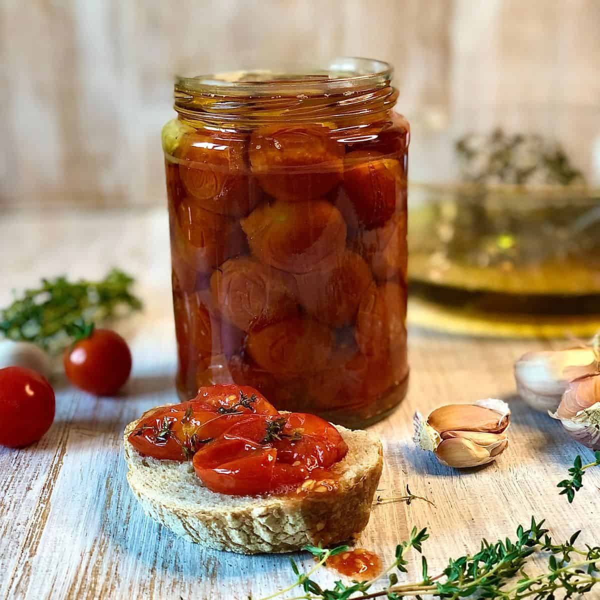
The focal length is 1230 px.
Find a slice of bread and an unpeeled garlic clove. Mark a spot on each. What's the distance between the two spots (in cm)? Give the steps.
Slice of bread: at (258, 513), depth ≈ 37.2 cm
Unpeeled garlic clove: at (465, 432), depth ≈ 42.7 cm
Gap in the image plane ≈ 7.2 cm
Depth gap = 42.7 − 37.2 = 5.5 cm
Straight-line distance = √(gap in the image plane² + depth gap²) = √(7.2² + 5.5²) = 9.1 cm
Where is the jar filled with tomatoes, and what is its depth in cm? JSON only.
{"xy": [291, 238], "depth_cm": 42.0}
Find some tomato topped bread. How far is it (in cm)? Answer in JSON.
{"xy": [251, 473], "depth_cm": 37.8}
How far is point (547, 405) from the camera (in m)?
0.462
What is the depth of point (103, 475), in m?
0.428
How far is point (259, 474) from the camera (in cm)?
37.8
